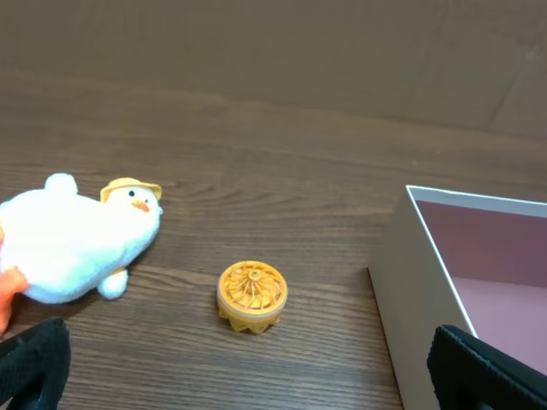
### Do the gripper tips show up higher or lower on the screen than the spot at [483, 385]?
Higher

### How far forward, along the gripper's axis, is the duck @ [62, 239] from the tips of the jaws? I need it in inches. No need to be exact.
About 5 inches

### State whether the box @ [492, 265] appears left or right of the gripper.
Right

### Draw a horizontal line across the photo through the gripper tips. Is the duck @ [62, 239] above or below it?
Above

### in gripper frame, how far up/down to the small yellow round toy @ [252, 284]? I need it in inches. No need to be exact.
4 inches down

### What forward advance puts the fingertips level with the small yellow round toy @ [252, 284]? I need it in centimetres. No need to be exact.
About 15 centimetres

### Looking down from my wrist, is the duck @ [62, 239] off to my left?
Yes

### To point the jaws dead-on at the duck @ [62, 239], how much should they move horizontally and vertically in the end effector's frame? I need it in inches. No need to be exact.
5 inches left, then 2 inches down

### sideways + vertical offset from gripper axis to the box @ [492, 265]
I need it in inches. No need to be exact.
8 inches right, then 5 inches down

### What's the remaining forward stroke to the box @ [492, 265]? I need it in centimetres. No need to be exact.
About 20 centimetres

